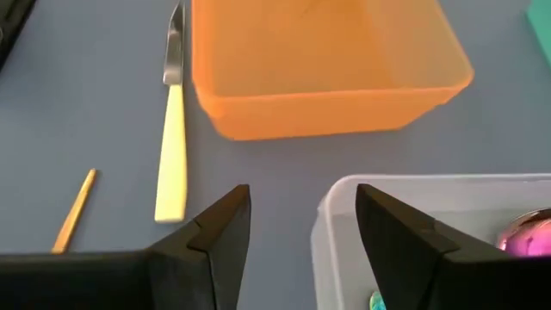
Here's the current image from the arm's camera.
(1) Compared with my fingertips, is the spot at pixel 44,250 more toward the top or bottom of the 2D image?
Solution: The spot at pixel 44,250 is nearer the bottom of the 2D image than the fingertips.
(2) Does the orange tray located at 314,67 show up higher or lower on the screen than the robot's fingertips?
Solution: The orange tray located at 314,67 is higher in the shot.
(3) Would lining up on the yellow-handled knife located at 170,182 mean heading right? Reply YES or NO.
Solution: NO
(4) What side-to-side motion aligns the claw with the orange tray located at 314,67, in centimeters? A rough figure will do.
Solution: Measured left/right from the fingertips, the orange tray located at 314,67 sits 3 centimeters to the right.
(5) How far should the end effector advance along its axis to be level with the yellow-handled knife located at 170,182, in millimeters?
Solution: Looking down the gripper's axis, the fingertips are behind the yellow-handled knife located at 170,182 by 84 millimeters.
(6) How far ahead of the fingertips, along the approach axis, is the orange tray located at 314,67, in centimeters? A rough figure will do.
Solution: For the fingertips to be even with the orange tray located at 314,67, the arm must advance 18 centimeters.
